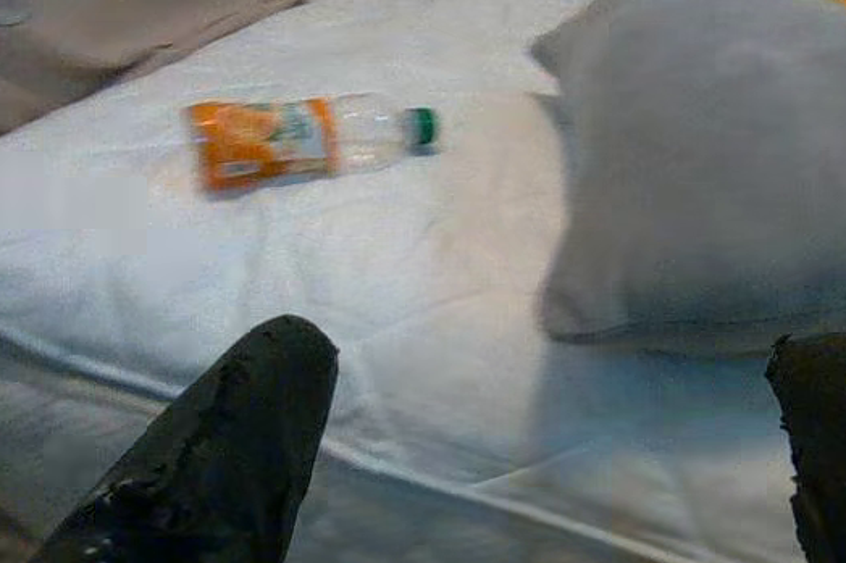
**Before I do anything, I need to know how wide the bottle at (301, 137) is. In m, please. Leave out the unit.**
0.057

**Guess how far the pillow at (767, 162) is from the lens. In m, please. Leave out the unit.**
0.284

